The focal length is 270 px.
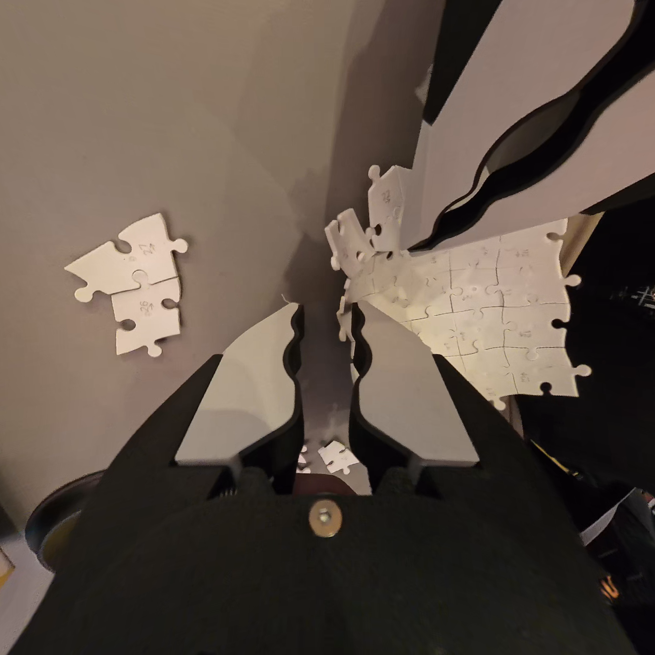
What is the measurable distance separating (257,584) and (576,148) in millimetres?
120

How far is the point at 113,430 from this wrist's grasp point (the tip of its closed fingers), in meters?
0.129

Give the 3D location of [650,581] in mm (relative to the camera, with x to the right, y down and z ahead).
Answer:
(878, 689, 747)

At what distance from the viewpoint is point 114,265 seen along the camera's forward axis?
0.111 m

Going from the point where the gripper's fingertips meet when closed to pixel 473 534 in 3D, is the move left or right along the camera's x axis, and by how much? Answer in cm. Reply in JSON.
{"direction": "right", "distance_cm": 2.5}

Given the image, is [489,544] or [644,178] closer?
[489,544]

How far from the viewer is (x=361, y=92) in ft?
0.387

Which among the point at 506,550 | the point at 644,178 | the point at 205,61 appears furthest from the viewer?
the point at 205,61

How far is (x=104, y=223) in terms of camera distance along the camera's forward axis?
0.106 m

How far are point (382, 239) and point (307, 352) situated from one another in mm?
77

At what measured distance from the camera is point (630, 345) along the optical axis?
0.184 metres

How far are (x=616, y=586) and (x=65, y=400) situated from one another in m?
1.372

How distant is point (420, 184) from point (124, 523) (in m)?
0.121

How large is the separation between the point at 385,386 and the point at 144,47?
0.134 meters

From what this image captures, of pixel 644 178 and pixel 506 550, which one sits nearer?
pixel 506 550

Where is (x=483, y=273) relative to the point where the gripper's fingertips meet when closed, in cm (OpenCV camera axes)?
(8.3, -1.8, 0.4)

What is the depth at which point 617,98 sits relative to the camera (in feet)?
0.205

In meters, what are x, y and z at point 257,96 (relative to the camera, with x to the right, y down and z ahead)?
(-0.027, -0.089, 0.106)

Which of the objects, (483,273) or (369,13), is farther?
(483,273)

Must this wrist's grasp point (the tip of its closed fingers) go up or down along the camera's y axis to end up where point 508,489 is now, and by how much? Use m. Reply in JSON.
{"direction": "down", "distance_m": 0.044}

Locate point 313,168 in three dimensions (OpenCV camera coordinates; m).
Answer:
(-0.007, -0.072, 0.124)

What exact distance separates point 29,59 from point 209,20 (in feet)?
0.183

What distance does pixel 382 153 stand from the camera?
132 millimetres

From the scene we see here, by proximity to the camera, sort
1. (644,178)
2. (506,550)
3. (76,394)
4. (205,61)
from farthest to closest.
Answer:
(76,394) > (205,61) > (644,178) > (506,550)

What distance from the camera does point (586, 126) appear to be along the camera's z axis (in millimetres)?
69

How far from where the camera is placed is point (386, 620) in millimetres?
38

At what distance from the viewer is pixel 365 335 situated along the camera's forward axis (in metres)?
0.101
